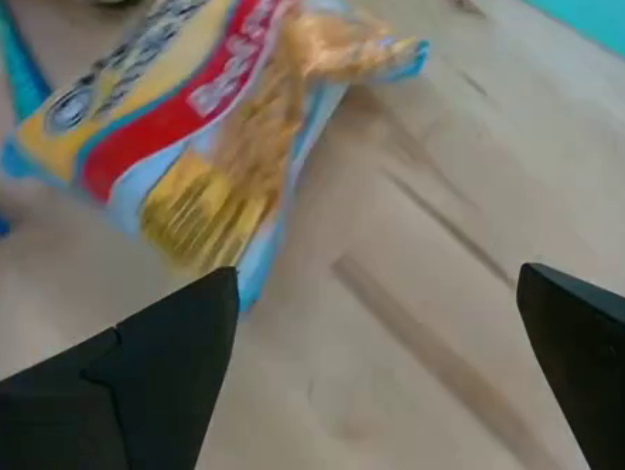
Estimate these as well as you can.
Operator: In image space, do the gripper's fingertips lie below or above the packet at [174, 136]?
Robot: below
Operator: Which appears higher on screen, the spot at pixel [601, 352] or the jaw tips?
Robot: the jaw tips
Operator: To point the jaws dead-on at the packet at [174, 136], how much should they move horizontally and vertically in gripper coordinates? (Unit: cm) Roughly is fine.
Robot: 6 cm to the left; 3 cm up
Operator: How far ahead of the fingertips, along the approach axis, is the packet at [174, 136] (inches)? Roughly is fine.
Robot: 2 in
